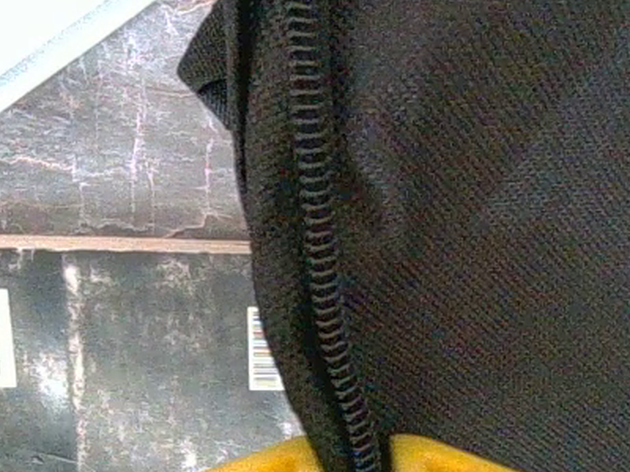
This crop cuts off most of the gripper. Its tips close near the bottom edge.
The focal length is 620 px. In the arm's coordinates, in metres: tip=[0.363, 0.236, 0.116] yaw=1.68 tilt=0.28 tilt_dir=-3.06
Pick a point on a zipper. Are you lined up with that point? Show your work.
Zipper: pixel (314, 175)
Where the gripper would land: (364, 463)
Gap right in the image ≈ -0.006 m
Gap up in the image ≈ 0.043 m
Image right, in the arm's axes = (cos(yaw), sin(yaw)) = (cos(1.68), sin(1.68)) = (-0.109, 0.994)
Image up, in the arm's axes = (-sin(yaw), cos(yaw)) = (-0.994, -0.109)
Move = gap right * image right + gap up * image up = -0.006 * (-0.109, 0.994) + 0.043 * (-0.994, -0.109) = (-0.042, -0.011) m
Goal = tip + move = (0.363, 0.236) + (-0.042, -0.011) = (0.321, 0.225) m
Distance to move = sqrt((-0.042)^2 + (-0.011)^2) = 0.043 m
Lined up (within 0.02 m)? 0.043 >= 0.02, so no
